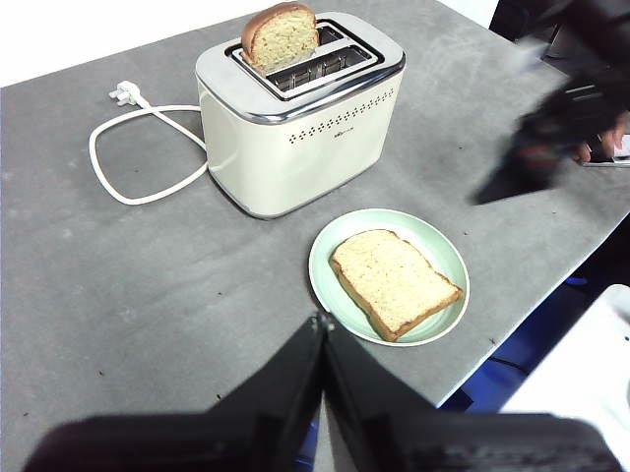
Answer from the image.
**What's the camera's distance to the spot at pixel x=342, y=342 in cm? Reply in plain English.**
Estimated at 10.7 cm.

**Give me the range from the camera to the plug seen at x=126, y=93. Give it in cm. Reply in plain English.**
I'd estimate 70.6 cm.

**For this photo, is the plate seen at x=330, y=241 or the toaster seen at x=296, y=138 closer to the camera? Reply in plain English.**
The toaster, by the look of it.

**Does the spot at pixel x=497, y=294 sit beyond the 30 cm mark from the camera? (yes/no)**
Yes

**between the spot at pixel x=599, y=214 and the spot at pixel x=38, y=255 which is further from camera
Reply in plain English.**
the spot at pixel x=599, y=214

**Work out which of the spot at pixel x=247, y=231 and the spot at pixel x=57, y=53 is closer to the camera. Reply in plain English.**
The spot at pixel x=247, y=231 is closer to the camera.

